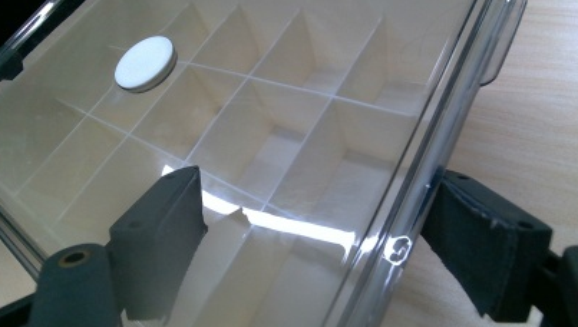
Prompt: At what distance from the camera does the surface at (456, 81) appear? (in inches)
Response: 3.3

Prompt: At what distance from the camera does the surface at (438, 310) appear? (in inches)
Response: 5.4

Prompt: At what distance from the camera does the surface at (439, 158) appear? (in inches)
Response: 3.0

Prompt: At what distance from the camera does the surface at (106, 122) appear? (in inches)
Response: 8.1

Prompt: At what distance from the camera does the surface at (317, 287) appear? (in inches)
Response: 6.2

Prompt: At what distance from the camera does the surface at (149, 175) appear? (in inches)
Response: 8.1

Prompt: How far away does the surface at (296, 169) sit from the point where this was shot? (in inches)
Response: 5.8

